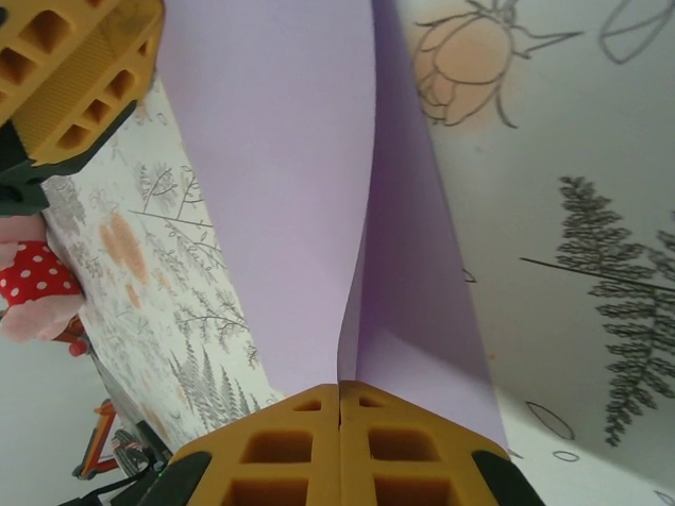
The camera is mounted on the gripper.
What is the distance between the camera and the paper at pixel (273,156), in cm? 11.4 cm.
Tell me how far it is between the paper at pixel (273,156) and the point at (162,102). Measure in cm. 6.3 cm.
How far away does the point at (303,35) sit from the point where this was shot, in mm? 89 mm.
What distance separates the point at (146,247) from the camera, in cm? 22.8 cm.
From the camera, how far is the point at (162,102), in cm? 14.8 cm.
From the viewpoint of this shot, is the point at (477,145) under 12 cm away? Yes.
